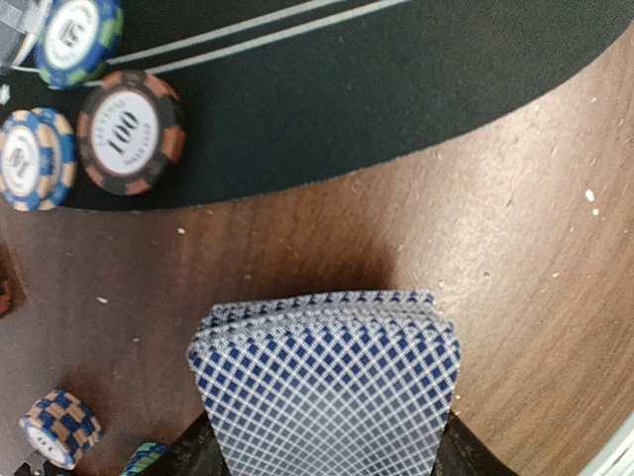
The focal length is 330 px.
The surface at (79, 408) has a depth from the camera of 132 millimetres.
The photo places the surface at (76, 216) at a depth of 105 millimetres.
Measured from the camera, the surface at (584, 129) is 87 millimetres away.
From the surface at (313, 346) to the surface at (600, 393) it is 161 millimetres.
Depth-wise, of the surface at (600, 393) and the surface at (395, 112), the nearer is the surface at (395, 112).
